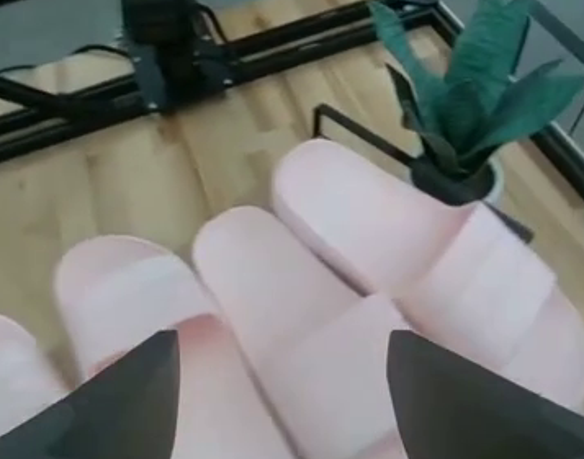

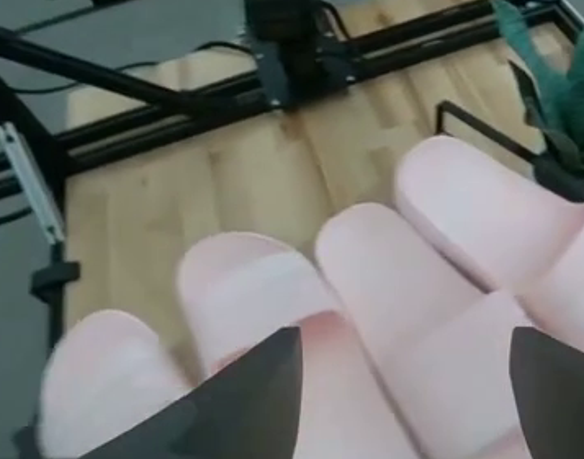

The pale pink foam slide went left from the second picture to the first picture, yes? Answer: yes
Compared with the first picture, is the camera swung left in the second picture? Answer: yes
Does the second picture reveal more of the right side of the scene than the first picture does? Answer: no
